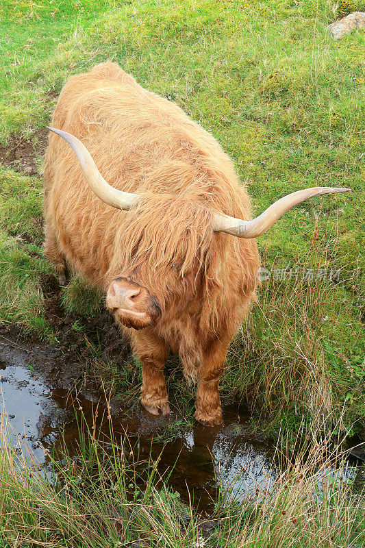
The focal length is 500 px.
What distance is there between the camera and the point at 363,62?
5832mm

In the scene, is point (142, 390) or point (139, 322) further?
point (142, 390)

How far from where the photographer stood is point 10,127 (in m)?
6.58

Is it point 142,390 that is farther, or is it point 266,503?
point 142,390

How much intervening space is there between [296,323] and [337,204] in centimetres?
156

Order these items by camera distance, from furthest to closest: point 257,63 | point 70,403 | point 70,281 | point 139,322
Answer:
point 257,63
point 70,281
point 70,403
point 139,322

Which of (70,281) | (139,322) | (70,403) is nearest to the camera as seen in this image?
(139,322)

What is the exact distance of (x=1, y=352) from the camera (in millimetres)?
4297

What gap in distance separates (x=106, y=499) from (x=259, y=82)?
5.09m

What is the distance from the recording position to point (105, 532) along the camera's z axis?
276 cm

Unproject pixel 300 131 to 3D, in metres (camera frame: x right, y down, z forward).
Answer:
(1.29, -1.56, 5.42)

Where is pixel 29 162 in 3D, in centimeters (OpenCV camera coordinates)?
(-191, -140, 622)

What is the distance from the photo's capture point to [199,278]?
2803 mm

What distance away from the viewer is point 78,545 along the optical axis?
259 cm

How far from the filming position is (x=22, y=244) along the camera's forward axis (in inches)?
209

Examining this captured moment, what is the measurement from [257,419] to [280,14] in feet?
19.1

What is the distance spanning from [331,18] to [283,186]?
319 cm

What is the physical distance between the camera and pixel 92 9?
344 inches

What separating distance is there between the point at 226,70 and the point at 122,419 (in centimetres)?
474

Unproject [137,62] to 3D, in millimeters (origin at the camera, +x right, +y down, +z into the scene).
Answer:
(-646, -3020, 7094)

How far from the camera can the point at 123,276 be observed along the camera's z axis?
262cm

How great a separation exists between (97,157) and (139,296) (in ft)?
5.32

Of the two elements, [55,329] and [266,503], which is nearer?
[266,503]
